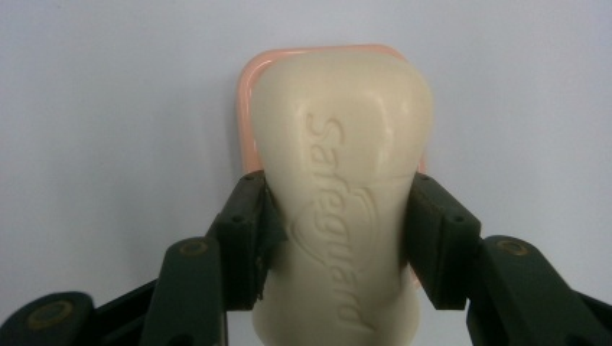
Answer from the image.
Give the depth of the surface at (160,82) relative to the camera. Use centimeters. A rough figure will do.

about 16 cm

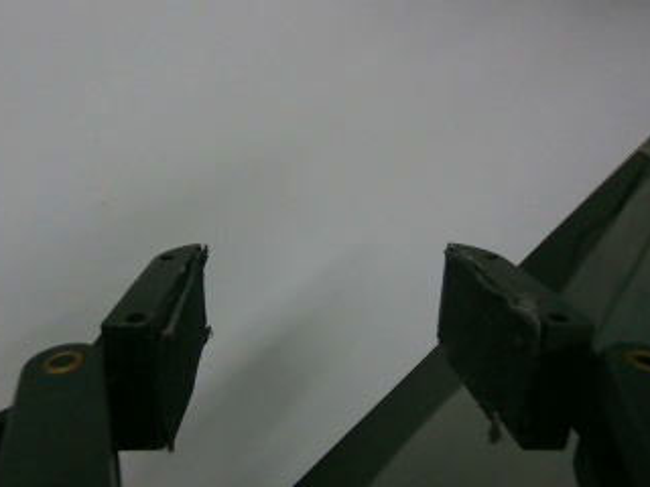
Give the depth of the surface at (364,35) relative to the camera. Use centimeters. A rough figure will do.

about 25 cm

